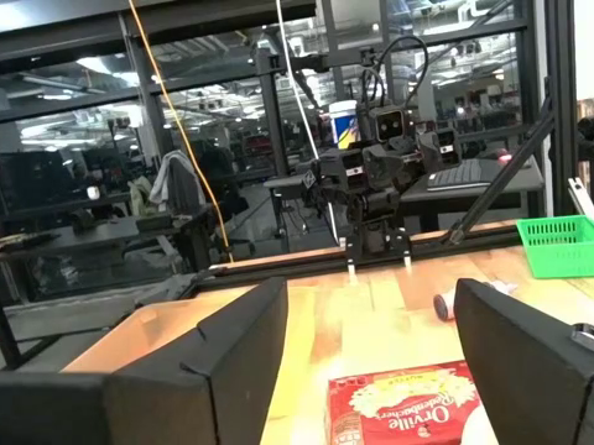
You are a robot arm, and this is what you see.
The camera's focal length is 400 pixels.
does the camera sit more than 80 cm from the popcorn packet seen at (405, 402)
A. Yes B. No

B

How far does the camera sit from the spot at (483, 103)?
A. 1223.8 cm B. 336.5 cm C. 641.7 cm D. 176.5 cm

B

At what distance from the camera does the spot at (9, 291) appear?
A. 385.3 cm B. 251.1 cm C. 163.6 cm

A

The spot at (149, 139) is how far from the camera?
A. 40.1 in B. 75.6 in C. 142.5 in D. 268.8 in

C

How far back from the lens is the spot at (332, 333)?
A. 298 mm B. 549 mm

B

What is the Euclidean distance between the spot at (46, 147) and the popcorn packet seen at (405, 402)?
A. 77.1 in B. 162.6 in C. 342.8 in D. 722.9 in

B

